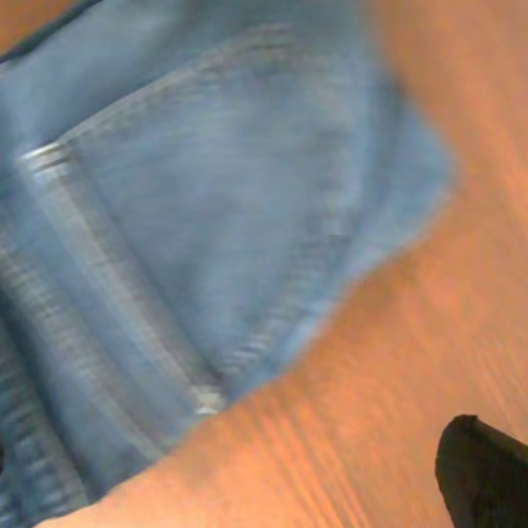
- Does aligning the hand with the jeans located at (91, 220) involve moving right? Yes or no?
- No.
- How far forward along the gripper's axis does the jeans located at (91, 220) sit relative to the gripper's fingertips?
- The jeans located at (91, 220) is 0.144 meters ahead.
